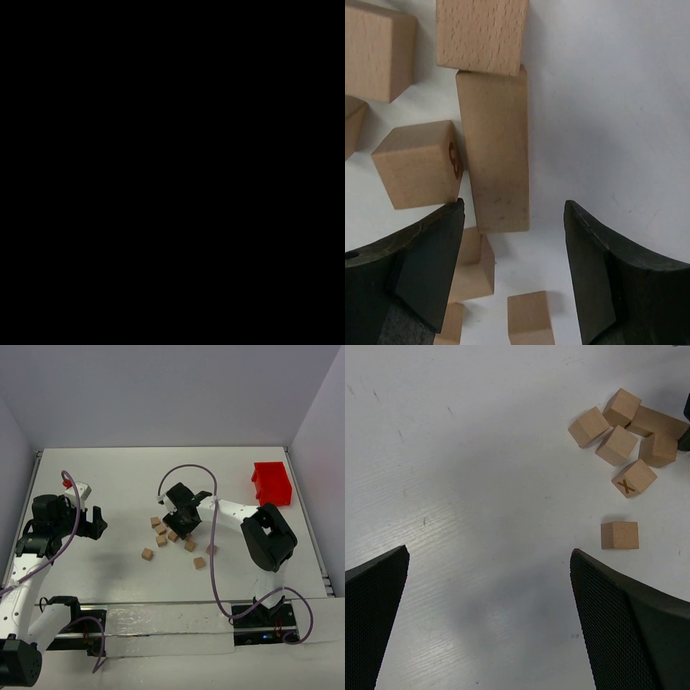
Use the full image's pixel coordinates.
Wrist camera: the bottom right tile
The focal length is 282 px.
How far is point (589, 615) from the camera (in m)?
0.115
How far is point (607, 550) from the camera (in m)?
0.331
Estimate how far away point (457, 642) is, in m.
0.300
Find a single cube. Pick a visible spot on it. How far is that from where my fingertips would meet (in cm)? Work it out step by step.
Where the fingertips would meet: pixel (487, 552), depth ≈ 14.9 cm
Single cube: pixel (620, 535), depth ≈ 30.4 cm
Ahead = object depth - fingertip depth = 30.4 - 14.9 = 15.5 cm
Right of the fingertips ≈ 13.8 cm
Down from the fingertips ≈ 0.0 cm
Straight-line distance = sqrt(ahead^2 + right^2 + down^2) = sqrt(15.5^2 + 13.8^2 + 0.0^2) = 20.8 cm
